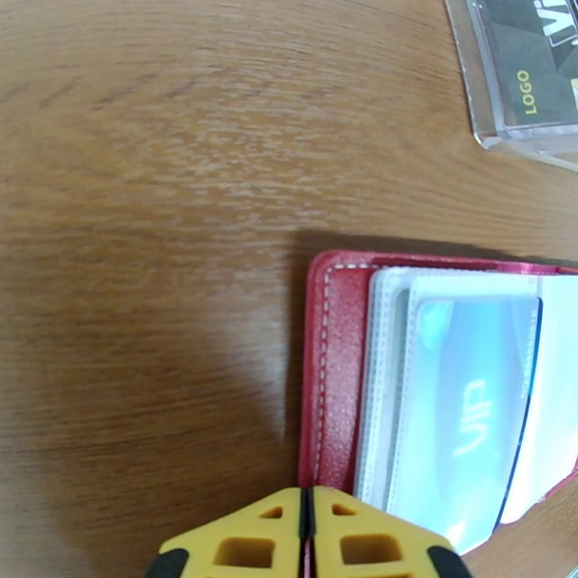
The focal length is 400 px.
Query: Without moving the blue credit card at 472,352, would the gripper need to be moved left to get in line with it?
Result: No
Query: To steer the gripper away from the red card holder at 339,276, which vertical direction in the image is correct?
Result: Down
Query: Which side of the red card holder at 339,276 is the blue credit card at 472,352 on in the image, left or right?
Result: Right
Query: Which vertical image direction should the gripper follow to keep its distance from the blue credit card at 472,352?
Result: Down
